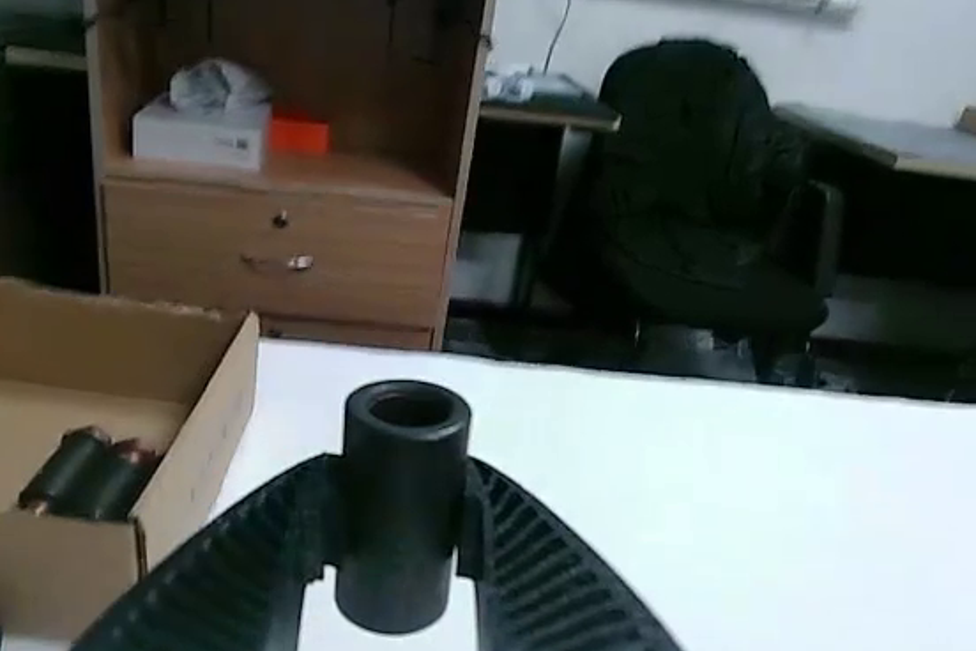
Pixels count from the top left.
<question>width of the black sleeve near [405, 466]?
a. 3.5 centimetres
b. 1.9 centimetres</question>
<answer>b</answer>
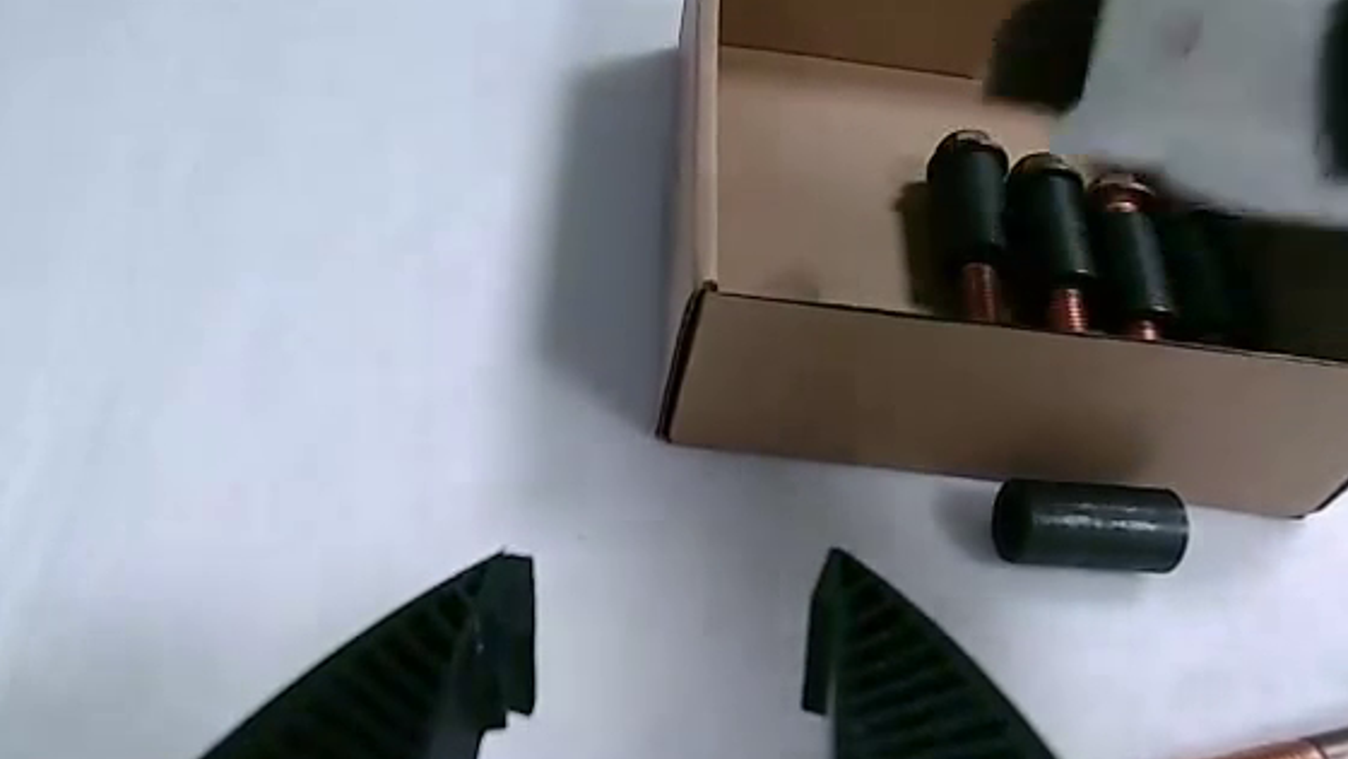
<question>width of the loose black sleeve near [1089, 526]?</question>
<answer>1.8 centimetres</answer>
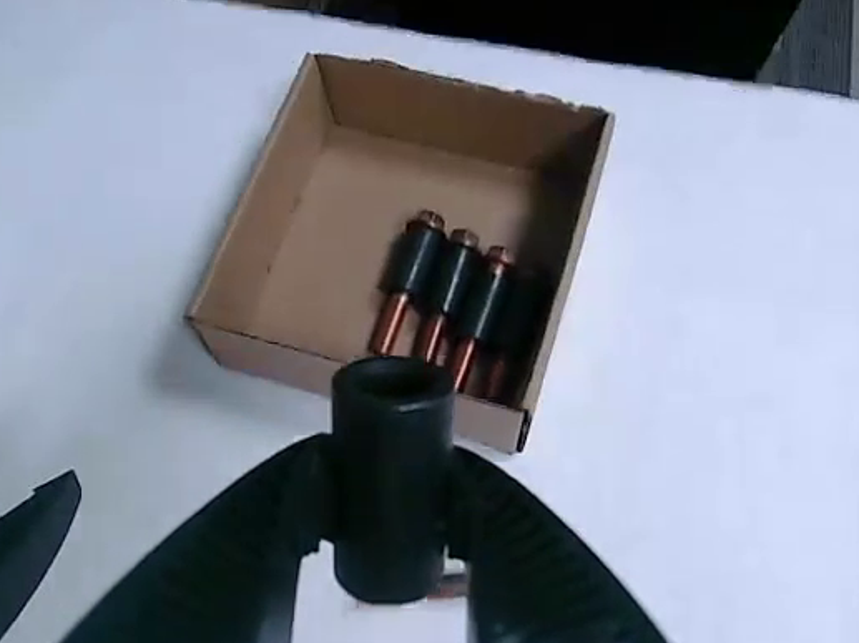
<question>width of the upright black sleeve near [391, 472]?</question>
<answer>2.1 centimetres</answer>
